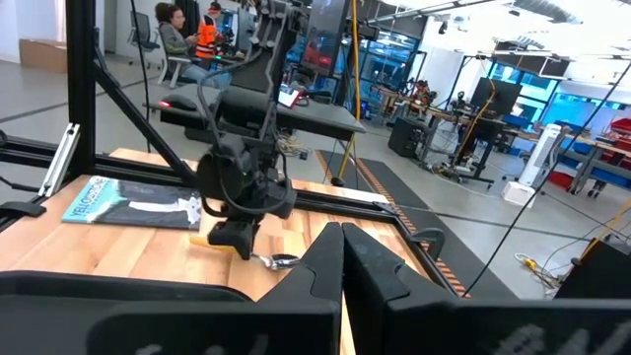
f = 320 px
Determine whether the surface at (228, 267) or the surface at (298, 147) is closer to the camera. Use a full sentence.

The surface at (228, 267) and the surface at (298, 147) differ in depth, and the closer of them is the surface at (228, 267).

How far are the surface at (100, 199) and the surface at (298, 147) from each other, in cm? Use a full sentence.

The direct distance between the surface at (100, 199) and the surface at (298, 147) works out to 328.4 centimetres.

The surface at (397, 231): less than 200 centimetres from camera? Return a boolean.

true

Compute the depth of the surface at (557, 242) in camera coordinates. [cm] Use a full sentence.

The range from the camera to the surface at (557, 242) is 324.9 centimetres.

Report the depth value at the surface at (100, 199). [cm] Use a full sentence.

The distance between the lens and the surface at (100, 199) is 58.6 centimetres.

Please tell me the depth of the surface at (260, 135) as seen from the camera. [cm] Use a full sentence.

The surface at (260, 135) appears at a camera distance of 43.9 centimetres.

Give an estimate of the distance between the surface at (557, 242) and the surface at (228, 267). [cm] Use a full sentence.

The actual distance between the surface at (557, 242) and the surface at (228, 267) is close to 384.0 centimetres.

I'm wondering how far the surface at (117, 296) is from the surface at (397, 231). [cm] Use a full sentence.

The vector from the surface at (397, 231) to the surface at (117, 296) has a length of 59.6 centimetres.

